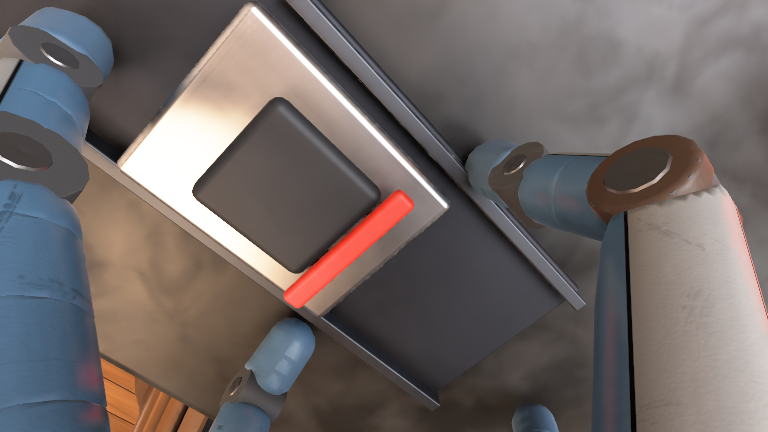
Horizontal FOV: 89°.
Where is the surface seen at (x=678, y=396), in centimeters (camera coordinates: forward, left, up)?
(4.9, -3.7, -2.3)

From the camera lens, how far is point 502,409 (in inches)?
8.76

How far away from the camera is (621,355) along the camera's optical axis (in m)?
0.058

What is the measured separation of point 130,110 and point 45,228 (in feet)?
0.298

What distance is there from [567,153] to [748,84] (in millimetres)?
110

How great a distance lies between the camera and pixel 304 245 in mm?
131

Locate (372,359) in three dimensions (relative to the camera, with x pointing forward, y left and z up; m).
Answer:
(0.180, 0.005, -0.066)

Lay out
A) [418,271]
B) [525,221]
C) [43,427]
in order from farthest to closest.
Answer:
[418,271], [525,221], [43,427]

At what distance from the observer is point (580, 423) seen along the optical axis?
232 mm

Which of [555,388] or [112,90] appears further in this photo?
[555,388]

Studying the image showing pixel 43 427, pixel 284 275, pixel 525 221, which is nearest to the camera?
pixel 43 427

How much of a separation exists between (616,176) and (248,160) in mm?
97

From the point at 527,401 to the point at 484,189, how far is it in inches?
5.89

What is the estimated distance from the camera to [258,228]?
0.127 m

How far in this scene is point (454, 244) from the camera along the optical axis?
0.167m

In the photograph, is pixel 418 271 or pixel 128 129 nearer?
pixel 128 129

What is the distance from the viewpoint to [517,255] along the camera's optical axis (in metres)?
0.171

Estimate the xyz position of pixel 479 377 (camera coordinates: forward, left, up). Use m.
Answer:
(0.211, -0.052, -0.087)

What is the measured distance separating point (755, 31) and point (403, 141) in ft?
0.450

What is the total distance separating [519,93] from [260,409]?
0.161 m

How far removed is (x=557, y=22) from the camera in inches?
5.53

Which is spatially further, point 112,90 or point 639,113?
point 639,113

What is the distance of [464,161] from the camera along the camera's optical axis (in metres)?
0.153
